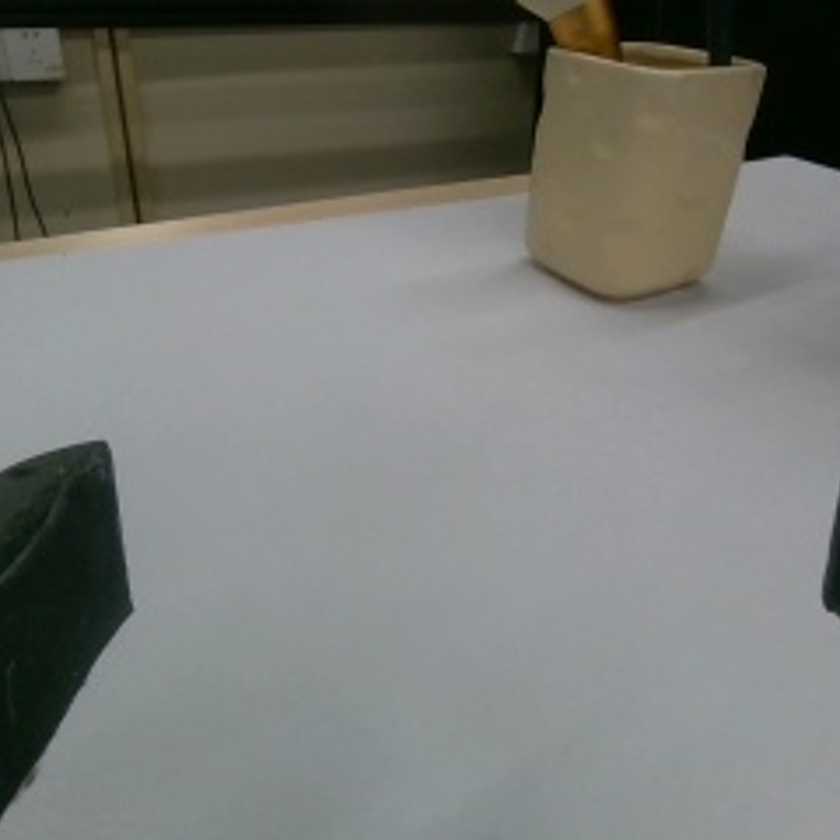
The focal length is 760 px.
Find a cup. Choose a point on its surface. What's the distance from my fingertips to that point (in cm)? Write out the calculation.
Where the fingertips would meet: at (464, 471), depth ≈ 11.4 cm
Cup: at (649, 113), depth ≈ 32.7 cm
Ahead = object depth - fingertip depth = 32.7 - 11.4 = 21.3 cm
Right of the fingertips ≈ 9.8 cm
Down from the fingertips ≈ -14.0 cm
Total distance = √(ahead² + right² + down²) = √(21.3² + 9.8² + (-14.0)²) = 27.3 cm
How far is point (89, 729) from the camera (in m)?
0.171
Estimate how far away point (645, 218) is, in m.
0.351
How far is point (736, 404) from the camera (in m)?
0.303
